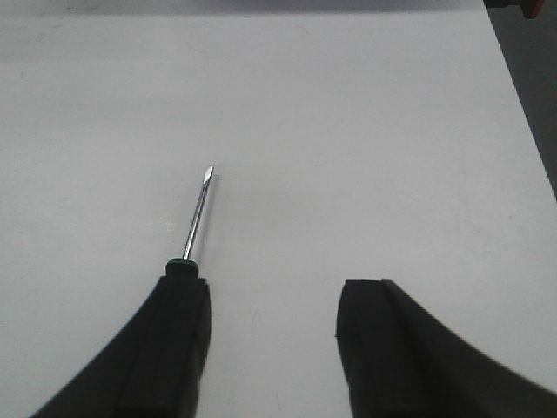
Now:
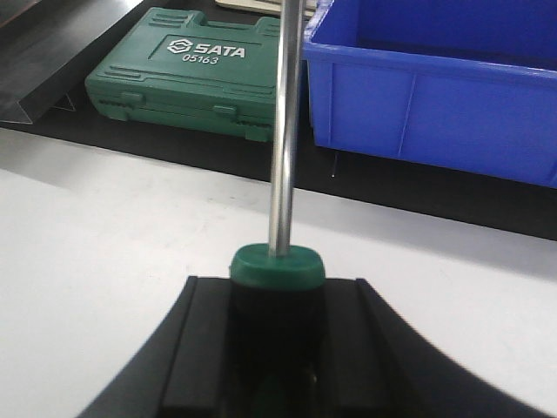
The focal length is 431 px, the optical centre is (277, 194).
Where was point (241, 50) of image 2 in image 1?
out of view
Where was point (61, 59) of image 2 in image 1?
out of view
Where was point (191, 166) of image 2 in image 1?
out of view
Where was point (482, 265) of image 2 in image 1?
[337, 16]
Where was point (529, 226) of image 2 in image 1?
out of view
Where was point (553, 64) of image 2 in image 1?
out of view
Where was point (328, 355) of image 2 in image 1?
on the gripper
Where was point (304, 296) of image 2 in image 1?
moved
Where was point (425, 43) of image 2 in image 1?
out of view
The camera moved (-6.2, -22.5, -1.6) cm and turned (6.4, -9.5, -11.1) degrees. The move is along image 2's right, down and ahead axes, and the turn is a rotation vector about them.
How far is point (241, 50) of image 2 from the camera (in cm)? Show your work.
In image 1: out of view, so can't triangulate
Depth by eye ≈ 72.2 cm
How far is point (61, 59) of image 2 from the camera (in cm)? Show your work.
In image 1: out of view, so can't triangulate
Depth by eye ≈ 82.1 cm
